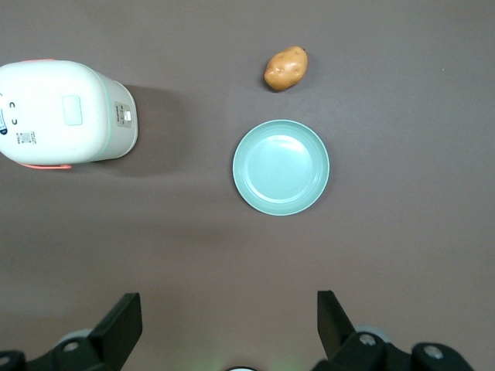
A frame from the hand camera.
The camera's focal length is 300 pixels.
Judging by the image, how wide do you think the pale green plate is? Give it in mm.
Approximately 199 millimetres.
Judging by the image, how wide do you think the potato is? Give it in mm.
Approximately 64 millimetres.
how long is the potato
Give it in mm.
Approximately 90 millimetres.
quick check: the small button seen at (73, 112) or the pale green plate closer to cam?
The small button.
